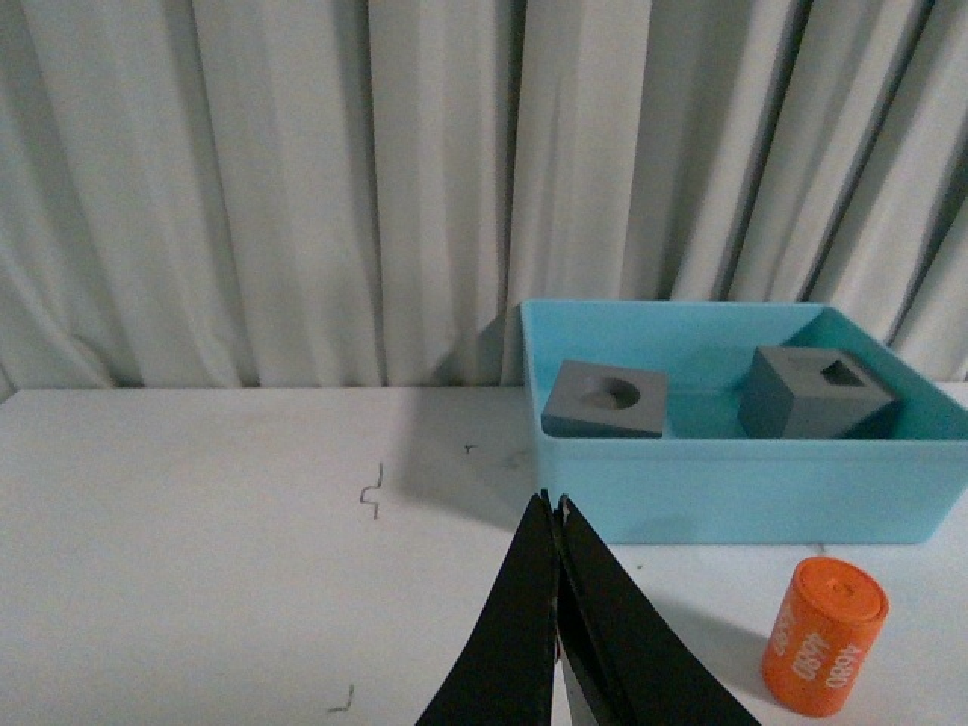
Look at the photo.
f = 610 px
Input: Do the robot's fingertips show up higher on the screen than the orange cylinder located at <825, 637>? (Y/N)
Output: Y
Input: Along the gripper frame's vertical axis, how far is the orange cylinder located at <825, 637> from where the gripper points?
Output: down: 20.6cm
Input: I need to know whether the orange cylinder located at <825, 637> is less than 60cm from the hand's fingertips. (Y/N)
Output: Y
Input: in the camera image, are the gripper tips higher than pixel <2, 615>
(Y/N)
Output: Y
